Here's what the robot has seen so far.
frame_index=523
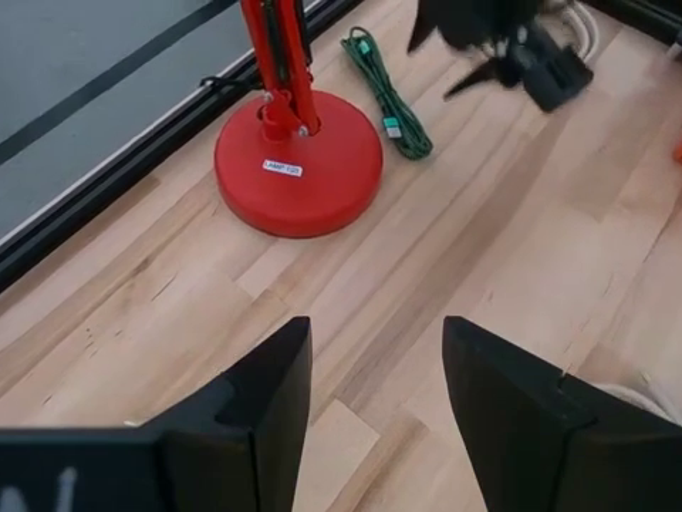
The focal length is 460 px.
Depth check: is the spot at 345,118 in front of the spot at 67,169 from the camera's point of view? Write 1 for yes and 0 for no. 1
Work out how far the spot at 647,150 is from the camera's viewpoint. 45.4 centimeters
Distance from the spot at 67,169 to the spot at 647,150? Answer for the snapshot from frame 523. 152.9 centimeters
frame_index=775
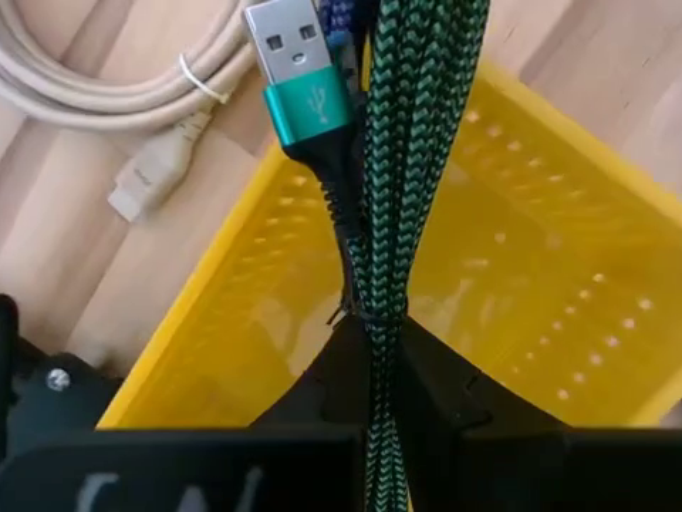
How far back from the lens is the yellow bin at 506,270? 17.2 centimeters
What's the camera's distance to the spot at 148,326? 20.0 centimeters
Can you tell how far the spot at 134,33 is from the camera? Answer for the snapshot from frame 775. 17.7 centimeters
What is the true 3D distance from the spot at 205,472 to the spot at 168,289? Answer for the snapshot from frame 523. 34.3 centimeters
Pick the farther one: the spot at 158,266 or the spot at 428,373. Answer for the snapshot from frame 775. The spot at 158,266
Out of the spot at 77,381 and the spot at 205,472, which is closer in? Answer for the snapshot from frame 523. The spot at 205,472
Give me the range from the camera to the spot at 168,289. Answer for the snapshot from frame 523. 36.4 centimeters
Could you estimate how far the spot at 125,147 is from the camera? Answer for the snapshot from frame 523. 40.3 centimeters
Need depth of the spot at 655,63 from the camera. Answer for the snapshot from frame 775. 16.0 centimeters
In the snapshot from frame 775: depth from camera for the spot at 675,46 15.9 centimeters
